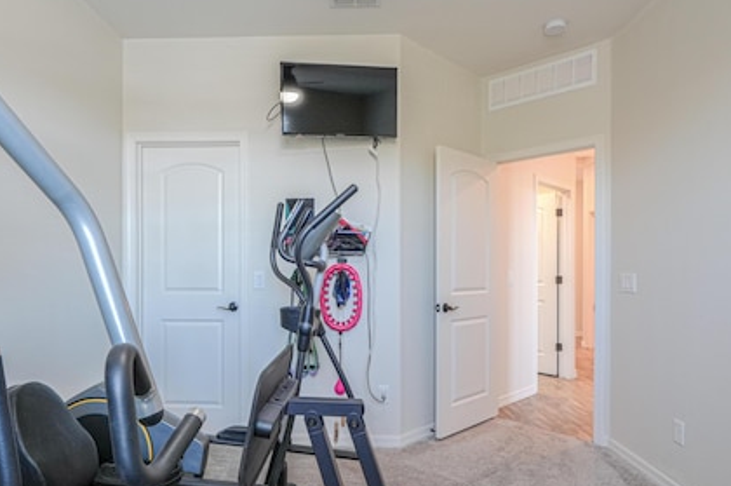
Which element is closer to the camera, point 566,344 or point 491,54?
point 491,54

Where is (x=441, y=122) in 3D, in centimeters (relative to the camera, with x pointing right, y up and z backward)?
(56, 89, -358)

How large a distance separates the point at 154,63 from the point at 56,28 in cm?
74

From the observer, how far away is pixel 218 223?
3.33m

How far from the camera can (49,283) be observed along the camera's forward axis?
239 cm

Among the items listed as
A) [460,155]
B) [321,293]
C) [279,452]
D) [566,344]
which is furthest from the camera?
[566,344]

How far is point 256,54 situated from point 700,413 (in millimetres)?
3396

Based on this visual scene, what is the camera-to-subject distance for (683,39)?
261cm

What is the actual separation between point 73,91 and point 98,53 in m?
0.42

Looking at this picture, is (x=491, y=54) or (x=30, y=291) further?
(x=491, y=54)

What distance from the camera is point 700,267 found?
7.92 ft

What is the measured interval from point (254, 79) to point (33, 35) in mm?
1285

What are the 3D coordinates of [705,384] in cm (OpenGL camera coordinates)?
(169, -71, -234)

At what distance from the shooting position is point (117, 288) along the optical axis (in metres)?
1.13

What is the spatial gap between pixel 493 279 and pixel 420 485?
70.4 inches

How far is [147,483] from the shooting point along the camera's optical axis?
0.93 m

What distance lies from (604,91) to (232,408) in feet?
11.1

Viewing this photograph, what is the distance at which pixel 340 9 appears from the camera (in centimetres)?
297

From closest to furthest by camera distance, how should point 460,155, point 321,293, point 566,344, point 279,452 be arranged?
1. point 279,452
2. point 321,293
3. point 460,155
4. point 566,344

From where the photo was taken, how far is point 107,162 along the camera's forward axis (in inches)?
120

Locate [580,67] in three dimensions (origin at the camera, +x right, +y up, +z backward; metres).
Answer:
(1.50, 1.22, -3.40)

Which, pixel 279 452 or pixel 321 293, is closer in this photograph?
pixel 279 452

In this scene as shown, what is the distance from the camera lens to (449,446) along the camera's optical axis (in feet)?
10.3
